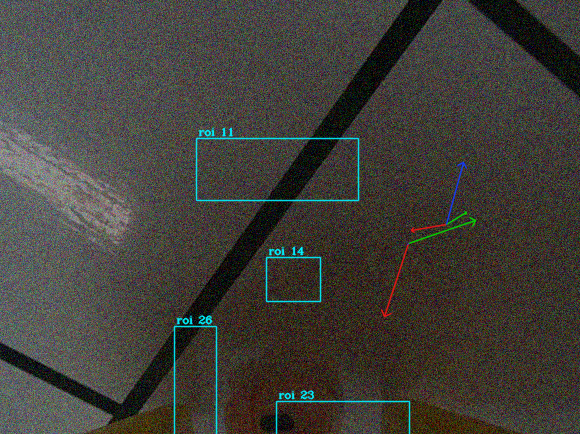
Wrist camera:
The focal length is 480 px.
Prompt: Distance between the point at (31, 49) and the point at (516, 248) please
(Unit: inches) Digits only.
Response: 3.4

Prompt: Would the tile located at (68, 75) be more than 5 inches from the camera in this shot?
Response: No.

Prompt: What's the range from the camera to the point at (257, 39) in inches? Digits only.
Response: 2.9

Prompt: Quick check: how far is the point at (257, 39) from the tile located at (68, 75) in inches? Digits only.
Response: 1.2

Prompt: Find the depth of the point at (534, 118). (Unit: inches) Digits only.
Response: 3.0

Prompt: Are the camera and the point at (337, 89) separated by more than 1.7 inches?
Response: Yes.

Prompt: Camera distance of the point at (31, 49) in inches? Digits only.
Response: 2.9

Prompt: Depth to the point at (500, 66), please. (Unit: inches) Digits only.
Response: 2.9

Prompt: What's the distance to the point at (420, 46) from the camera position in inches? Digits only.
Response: 2.9

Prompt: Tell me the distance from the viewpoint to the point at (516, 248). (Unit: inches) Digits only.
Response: 3.3

